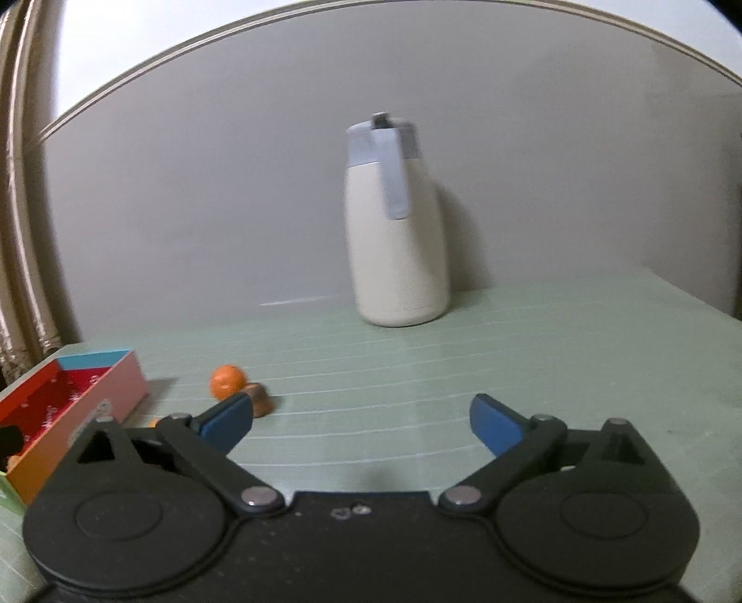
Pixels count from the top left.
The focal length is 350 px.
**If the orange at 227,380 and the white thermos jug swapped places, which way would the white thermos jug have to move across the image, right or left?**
Left

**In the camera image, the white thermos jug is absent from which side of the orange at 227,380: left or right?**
Left

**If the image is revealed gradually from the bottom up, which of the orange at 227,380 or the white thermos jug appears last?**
The white thermos jug

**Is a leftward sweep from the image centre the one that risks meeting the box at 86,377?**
Yes

